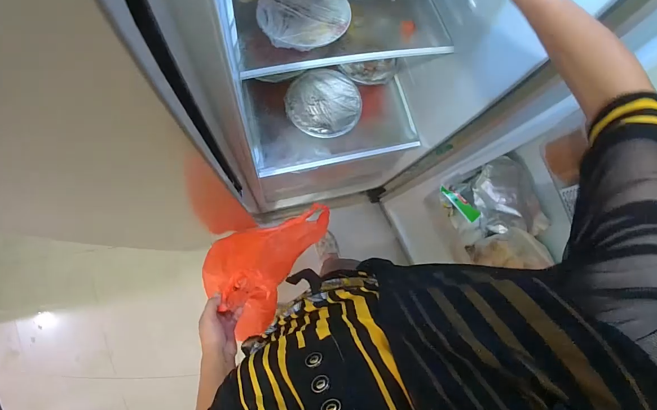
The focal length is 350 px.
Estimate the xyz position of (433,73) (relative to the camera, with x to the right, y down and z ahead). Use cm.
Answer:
(25.2, -30.5, 74.5)

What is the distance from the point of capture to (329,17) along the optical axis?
56.7 centimetres

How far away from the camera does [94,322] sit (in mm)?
1185

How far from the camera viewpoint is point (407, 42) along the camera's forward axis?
75.1cm

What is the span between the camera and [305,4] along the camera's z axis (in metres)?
0.563

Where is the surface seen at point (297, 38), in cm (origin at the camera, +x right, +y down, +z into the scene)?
(-5.3, -28.5, 54.2)

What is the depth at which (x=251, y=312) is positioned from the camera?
1.967ft

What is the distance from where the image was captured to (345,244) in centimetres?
142.5

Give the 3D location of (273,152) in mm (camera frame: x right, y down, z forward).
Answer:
(-143, -137, 889)

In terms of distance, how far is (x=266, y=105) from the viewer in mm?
852

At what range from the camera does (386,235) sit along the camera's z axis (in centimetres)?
140.2

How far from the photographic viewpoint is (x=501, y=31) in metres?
0.492
